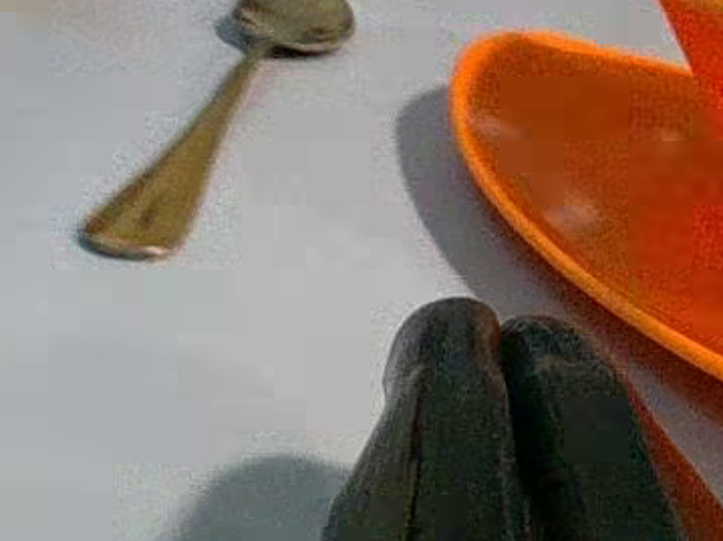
The distance from the point at 73,256 to the orange plate located at 635,202 is 5.1 inches.
Of the point at 73,256 and the orange plate located at 635,202, nearest the camera position is the point at 73,256.
The distance between the lens and the point at 333,63 is 10.6 inches.
The depth at the point at 57,286 is 5.7 inches.
When the point at 464,258 and the point at 367,507 are compared by distance to the camera, the closer is the point at 367,507.
The real-world distance between the point at 333,63 and the point at 49,278 is approximately 5.8 inches.
The distance separating the point at 367,507 and the point at 57,286 is roughly 3.8 inches.
